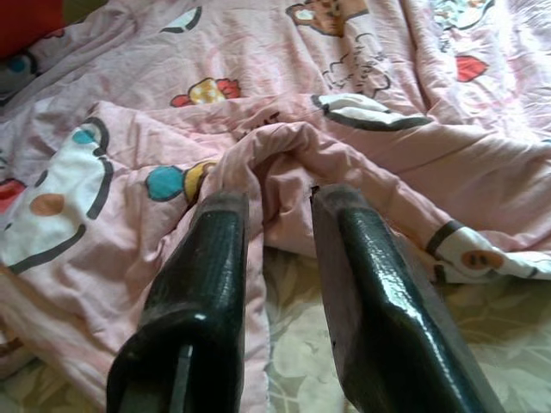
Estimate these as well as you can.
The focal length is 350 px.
Tell me the distance from the viewpoint to point [91, 182]. In centimeters, please. Round it.

Approximately 35 centimeters

Tell me how far it is between point [344, 56] and point [404, 203]. In centimeters, please. Round it.

Approximately 34 centimeters

From where this photo was taken, how far away is point [127, 334] in centimeters? Round it.

Approximately 31 centimeters

Estimate the camera's range to point [42, 268]. In centimeters, please. Round it.

Approximately 30 centimeters

